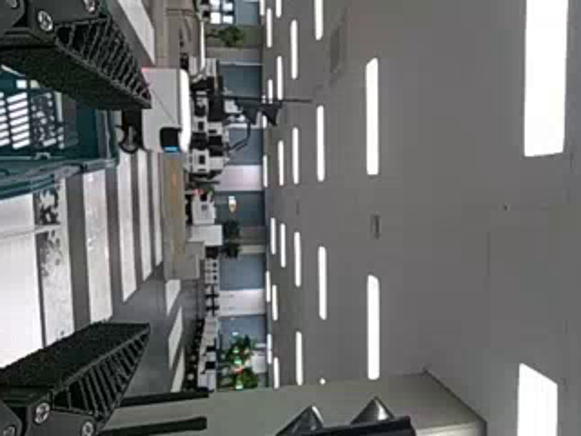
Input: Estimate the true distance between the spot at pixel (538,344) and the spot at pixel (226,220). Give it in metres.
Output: That's roughly 10.089 m.
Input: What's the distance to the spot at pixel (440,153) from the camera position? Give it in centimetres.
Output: It's about 304.7 cm away.
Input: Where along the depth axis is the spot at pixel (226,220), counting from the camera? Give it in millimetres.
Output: 11643 mm from the camera.
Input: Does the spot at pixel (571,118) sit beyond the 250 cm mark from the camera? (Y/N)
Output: N.
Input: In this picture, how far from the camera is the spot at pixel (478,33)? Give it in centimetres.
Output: That's 253.0 cm.
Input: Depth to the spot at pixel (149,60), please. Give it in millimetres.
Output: It's 5612 mm away.
